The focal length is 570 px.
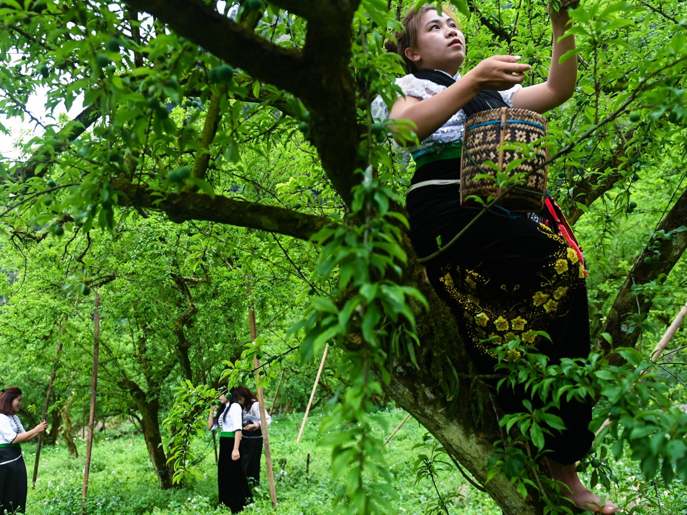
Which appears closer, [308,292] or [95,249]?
[308,292]

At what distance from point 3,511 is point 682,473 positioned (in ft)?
29.2

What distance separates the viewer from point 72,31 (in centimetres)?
169

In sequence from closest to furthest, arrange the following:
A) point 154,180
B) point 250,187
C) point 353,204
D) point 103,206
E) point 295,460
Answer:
point 353,204, point 103,206, point 154,180, point 250,187, point 295,460

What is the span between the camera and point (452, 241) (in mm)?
1660

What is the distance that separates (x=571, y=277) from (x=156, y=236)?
22.1ft

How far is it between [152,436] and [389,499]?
973 centimetres

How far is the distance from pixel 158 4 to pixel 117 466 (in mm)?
13629

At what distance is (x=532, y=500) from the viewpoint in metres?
2.09

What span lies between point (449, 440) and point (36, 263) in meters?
8.44

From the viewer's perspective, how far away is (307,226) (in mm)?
2016

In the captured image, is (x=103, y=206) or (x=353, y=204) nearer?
(x=353, y=204)

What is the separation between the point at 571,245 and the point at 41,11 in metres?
1.92

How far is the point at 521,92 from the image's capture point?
2.27m

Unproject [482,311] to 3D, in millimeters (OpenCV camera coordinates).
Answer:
(492, 190, 2039)

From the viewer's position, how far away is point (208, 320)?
8.78 meters

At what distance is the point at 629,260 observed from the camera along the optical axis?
410 inches

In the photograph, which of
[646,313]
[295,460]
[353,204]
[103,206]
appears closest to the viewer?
[353,204]

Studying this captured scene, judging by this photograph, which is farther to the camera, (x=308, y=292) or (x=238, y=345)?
(x=238, y=345)

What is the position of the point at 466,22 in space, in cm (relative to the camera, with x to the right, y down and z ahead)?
(90, -174, 423)

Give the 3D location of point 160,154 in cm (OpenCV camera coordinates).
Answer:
(-68, -38, 211)

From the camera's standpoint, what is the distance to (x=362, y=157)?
1.42 m

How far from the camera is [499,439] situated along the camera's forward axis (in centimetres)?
210
